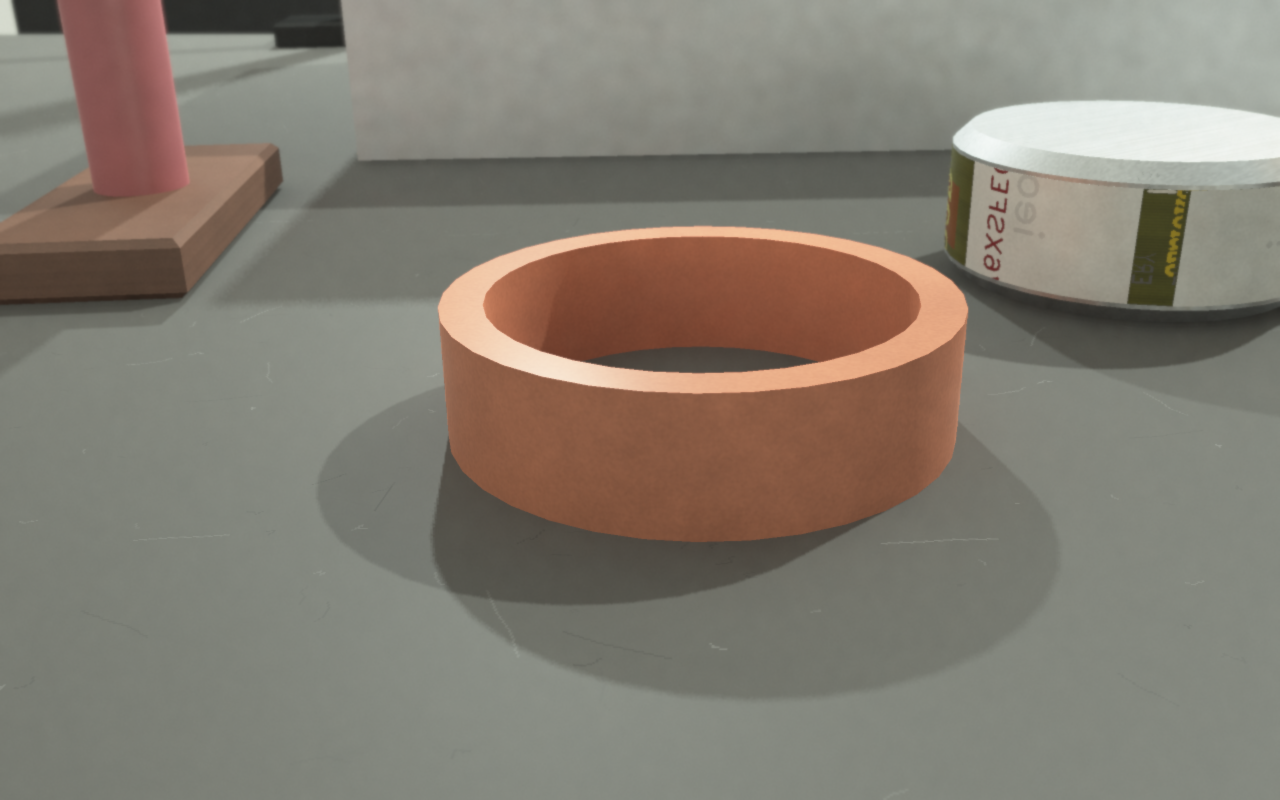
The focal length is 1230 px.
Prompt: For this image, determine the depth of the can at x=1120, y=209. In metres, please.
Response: 0.256 metres

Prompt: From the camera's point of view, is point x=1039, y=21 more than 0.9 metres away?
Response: no

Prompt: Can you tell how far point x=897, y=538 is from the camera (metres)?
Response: 0.183 metres

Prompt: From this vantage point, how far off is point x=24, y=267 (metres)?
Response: 0.289 metres

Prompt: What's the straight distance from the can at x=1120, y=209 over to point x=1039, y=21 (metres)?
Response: 0.193 metres

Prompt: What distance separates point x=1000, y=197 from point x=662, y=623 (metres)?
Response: 0.155 metres

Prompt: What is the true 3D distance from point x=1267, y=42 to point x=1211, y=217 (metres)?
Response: 0.218 metres

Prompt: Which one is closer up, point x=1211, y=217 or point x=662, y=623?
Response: point x=662, y=623

